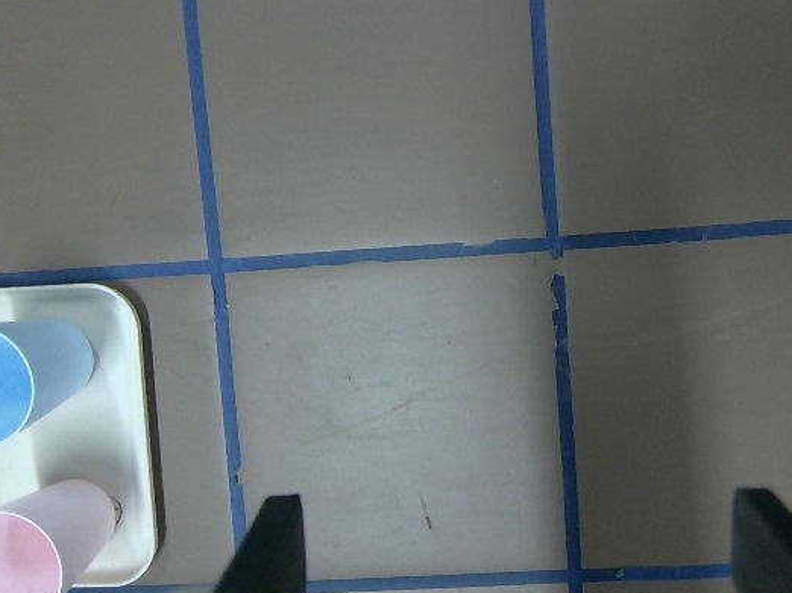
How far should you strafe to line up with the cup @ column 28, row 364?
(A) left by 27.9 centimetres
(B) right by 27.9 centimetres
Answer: (A) left by 27.9 centimetres
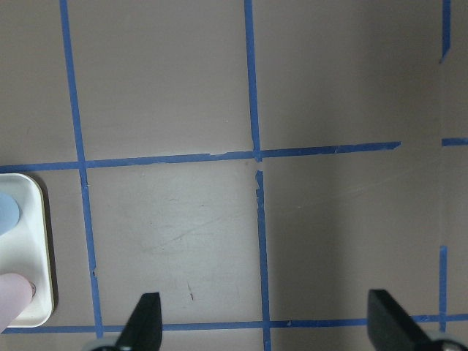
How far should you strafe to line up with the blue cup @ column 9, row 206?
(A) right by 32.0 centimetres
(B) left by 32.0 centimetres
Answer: (B) left by 32.0 centimetres
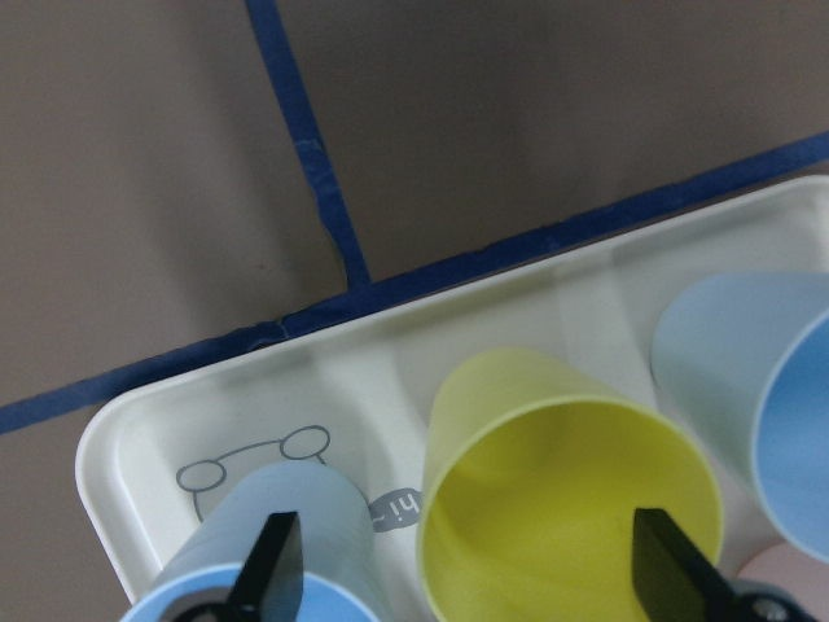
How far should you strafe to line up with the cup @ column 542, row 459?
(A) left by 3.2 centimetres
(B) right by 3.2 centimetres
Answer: (B) right by 3.2 centimetres
